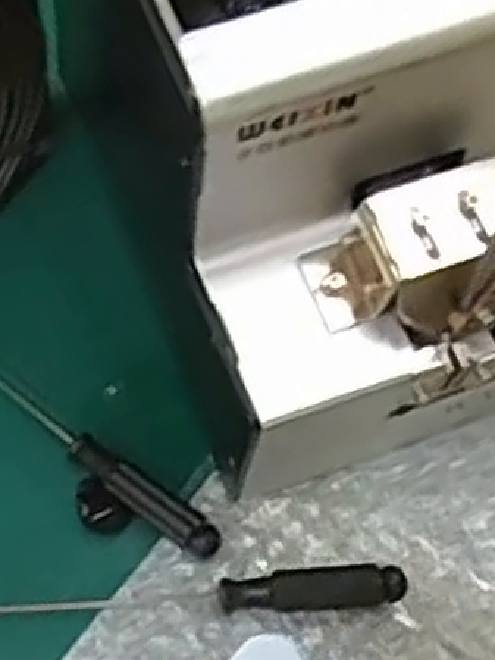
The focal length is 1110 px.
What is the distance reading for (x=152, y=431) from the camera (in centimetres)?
38.4

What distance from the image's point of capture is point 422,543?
1.222 feet

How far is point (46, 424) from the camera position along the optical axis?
0.379 m

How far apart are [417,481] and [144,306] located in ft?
0.380

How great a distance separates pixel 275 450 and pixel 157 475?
1.61 inches

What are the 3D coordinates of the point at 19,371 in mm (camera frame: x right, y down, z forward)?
(-80, 14, 389)

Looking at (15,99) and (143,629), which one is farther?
(15,99)

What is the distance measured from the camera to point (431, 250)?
1.004 feet

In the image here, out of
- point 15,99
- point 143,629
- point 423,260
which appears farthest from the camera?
point 15,99

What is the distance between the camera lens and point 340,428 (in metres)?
0.385

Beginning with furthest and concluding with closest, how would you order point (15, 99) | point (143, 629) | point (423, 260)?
point (15, 99)
point (143, 629)
point (423, 260)

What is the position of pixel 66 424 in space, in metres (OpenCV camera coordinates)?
(-0.062, 0.032, 0.379)

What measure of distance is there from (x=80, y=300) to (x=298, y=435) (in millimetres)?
95

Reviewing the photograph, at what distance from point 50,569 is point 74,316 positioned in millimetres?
95

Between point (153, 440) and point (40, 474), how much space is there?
0.134ft

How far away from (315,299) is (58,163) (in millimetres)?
150

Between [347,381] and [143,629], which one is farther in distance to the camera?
[143,629]

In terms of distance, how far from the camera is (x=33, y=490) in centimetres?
37.2

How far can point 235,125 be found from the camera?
10.75 inches

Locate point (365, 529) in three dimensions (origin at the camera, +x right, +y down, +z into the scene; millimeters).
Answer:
(39, 67, 373)

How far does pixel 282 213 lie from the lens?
0.328 meters

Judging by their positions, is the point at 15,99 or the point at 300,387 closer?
the point at 300,387

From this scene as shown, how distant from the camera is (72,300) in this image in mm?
409
